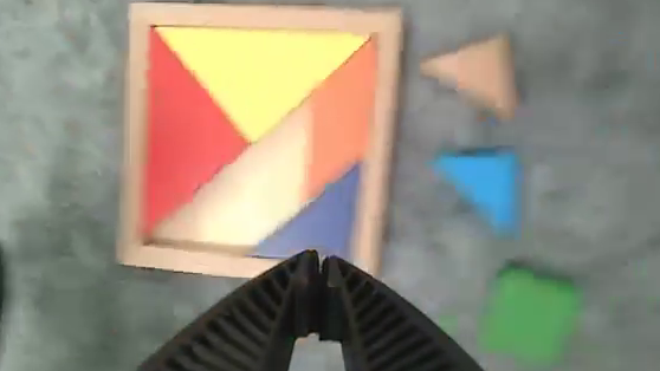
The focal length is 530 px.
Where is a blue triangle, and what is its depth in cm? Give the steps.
Position in the image: (322, 227)
Endpoints: (305, 208), (347, 258)
Span in the image = √((347 − 305)² + (258 − 208)²) = 65 px
Actual span ≈ 2.9 cm
Depth = focal length × actual span ÷ span in the image = 530 × 2.9 ÷ 65 = 23.6 cm
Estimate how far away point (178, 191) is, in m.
0.24
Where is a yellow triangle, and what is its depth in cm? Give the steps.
Position in the image: (258, 73)
Endpoints: (258, 139), (262, 30)
Span in the image = √((262 − 258)² + (139 − 30)²) = 109 px
Actual span ≈ 4.7 cm
Depth = focal length × actual span ÷ span in the image = 530 × 4.7 ÷ 109 = 22.9 cm
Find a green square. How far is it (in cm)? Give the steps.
Position in the image: (531, 312)
Endpoints: (489, 304), (573, 329)
Span in the image = √((573 − 489)² + (329 − 304)²) = 88 px
Actual span ≈ 3.7 cm
Depth = focal length × actual span ÷ span in the image = 530 × 3.7 ÷ 88 = 22.3 cm
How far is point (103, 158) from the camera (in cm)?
25.8
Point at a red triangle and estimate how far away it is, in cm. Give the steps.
Position in the image: (193, 138)
Endpoints: (147, 131), (240, 135)
Span in the image = √((240 − 147)² + (135 − 131)²) = 93 px
Actual span ≈ 4.3 cm
Depth = focal length × actual span ÷ span in the image = 530 × 4.3 ÷ 93 = 24.5 cm
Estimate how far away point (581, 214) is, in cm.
23.6
